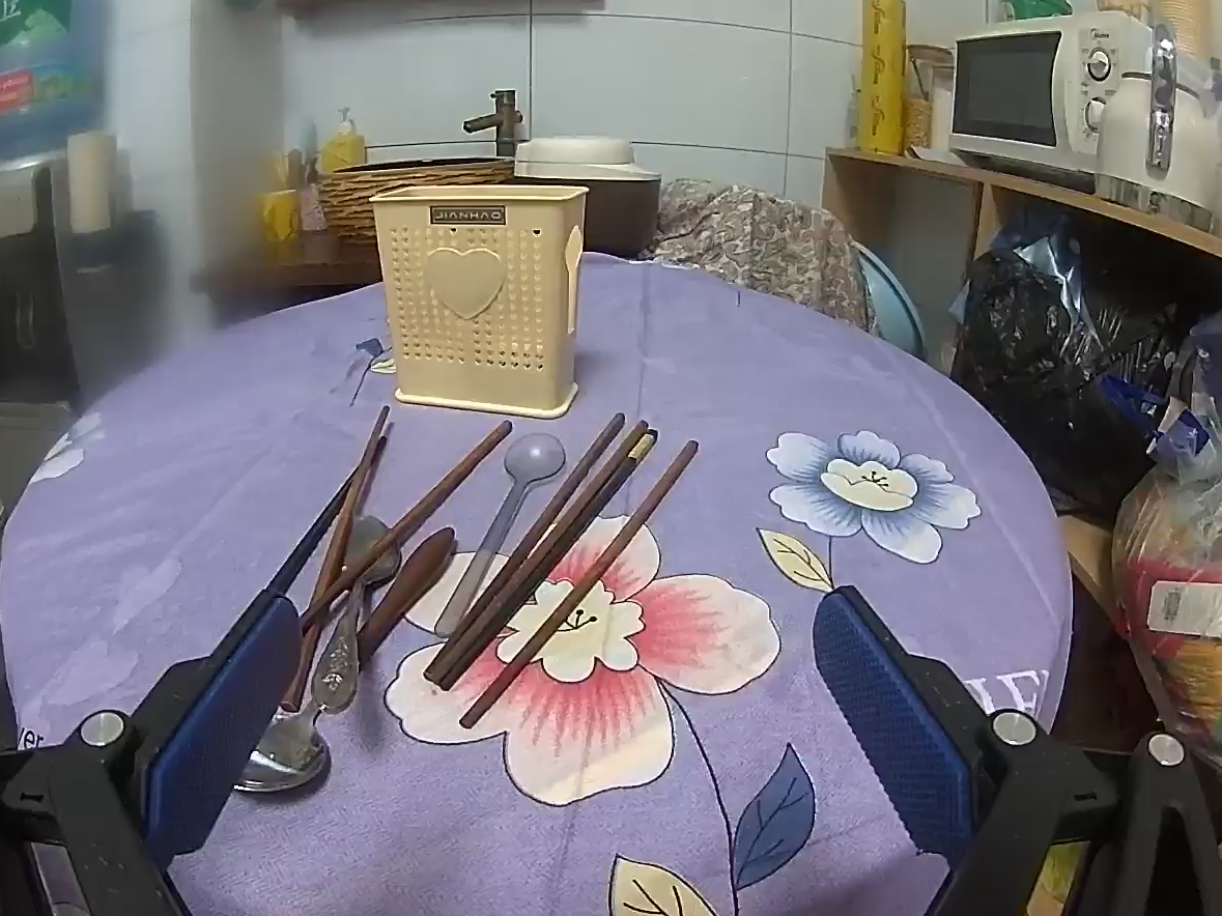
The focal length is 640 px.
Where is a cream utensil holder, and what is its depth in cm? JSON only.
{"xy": [481, 265], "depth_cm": 41.1}
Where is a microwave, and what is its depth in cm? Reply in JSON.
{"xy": [1033, 83], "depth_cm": 67.1}
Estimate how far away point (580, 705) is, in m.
0.227
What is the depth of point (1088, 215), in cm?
60.0
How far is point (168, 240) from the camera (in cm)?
102.7
